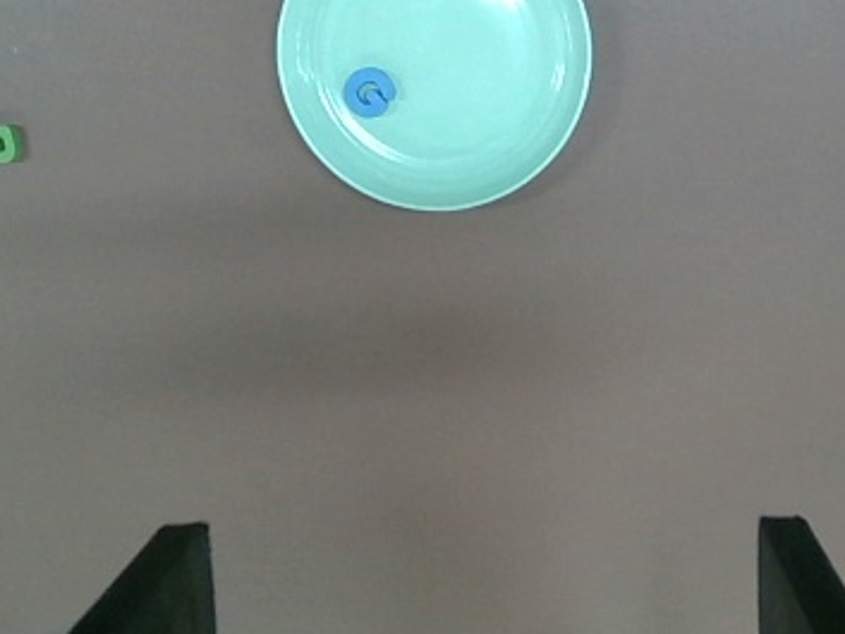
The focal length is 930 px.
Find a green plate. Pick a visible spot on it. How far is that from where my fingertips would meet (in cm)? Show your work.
Where the fingertips would meet: at (485, 534), depth ≈ 16.4 cm
Green plate: at (432, 51), depth ≈ 60.2 cm
Ahead = object depth - fingertip depth = 60.2 - 16.4 = 43.8 cm
Right of the fingertips ≈ -6.3 cm
Down from the fingertips ≈ -15.5 cm
Straight-line distance = √(ahead² + right² + down²) = √(43.8² + (-6.3)² + (-15.5)²) = 46.9 cm
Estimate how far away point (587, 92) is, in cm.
58.5
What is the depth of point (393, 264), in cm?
63.1
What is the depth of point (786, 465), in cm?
65.0
